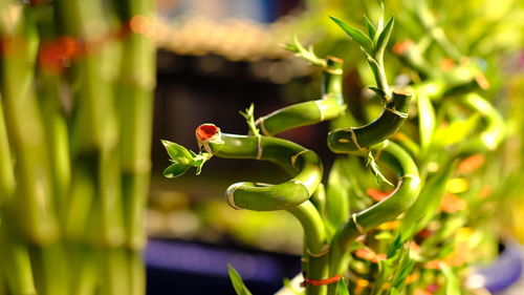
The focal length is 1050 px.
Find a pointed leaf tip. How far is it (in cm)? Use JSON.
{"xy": [356, 36], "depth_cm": 51.7}
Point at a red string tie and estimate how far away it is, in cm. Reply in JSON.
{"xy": [321, 280], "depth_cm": 57.9}
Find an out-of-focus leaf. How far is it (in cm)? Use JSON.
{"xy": [424, 204], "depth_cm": 62.9}
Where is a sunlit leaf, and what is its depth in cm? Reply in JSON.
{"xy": [426, 121], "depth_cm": 73.1}
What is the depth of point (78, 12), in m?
0.590
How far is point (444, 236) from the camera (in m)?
0.759
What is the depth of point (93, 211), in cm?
61.4
